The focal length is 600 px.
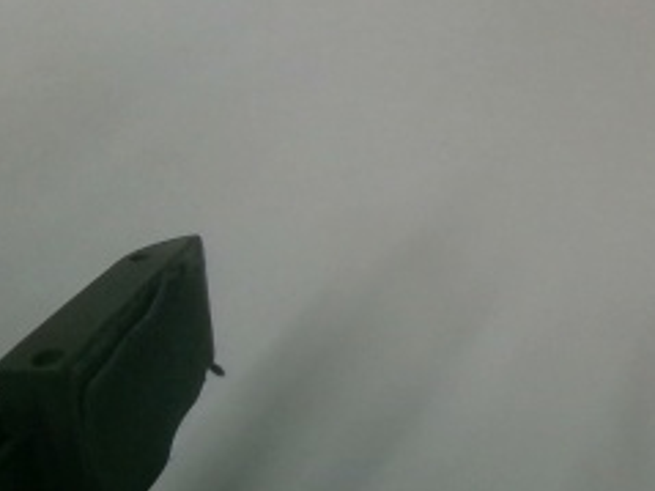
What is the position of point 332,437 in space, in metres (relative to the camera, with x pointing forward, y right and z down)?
(0.136, 0.002, 0.043)

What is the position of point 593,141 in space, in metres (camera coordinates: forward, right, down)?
(0.181, 0.085, -0.033)

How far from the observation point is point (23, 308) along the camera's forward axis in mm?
143

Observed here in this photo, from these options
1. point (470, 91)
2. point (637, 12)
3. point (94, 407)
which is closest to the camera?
point (94, 407)

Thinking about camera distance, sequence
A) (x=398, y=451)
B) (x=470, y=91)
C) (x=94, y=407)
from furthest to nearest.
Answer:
(x=470, y=91) > (x=398, y=451) > (x=94, y=407)

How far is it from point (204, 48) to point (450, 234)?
9.2cm

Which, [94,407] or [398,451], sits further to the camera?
[398,451]

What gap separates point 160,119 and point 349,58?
0.060m

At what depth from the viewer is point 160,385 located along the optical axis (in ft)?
0.269

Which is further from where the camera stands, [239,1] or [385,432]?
[239,1]

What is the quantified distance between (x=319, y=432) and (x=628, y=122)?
14.0cm

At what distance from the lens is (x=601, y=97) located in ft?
0.619

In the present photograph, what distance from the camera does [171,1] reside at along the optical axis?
0.613 feet

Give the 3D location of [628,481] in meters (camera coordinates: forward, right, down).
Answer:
(0.137, 0.073, 0.057)

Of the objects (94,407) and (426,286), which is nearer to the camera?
(94,407)

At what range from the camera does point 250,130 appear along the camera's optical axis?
0.557 feet

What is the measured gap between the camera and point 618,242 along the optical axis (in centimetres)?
16.6

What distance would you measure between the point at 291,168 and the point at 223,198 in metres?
0.020

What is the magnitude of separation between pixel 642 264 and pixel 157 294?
0.457ft

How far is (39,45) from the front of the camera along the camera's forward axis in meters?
0.175

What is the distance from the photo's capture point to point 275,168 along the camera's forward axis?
0.165 meters

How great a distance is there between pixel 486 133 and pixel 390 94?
0.104 ft

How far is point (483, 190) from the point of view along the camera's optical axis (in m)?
0.169
